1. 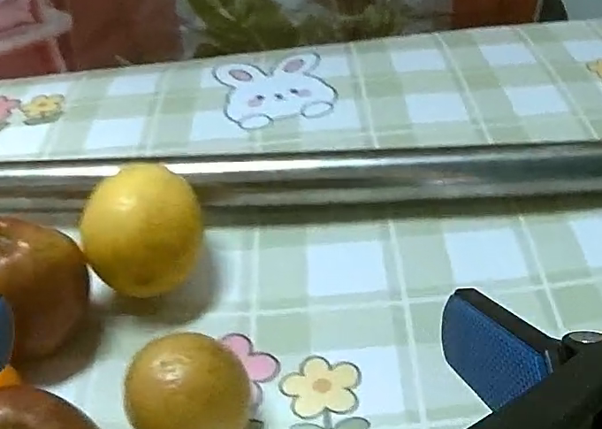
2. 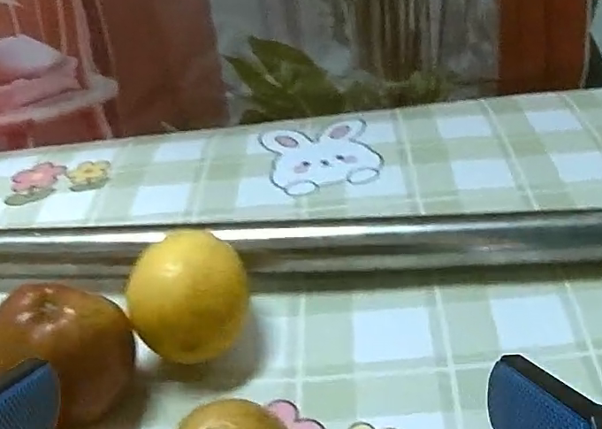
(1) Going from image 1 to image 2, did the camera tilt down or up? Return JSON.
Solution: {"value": "up"}
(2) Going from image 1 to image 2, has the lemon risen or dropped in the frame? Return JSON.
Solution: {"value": "dropped"}
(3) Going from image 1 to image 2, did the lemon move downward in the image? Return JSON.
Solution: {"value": "yes"}
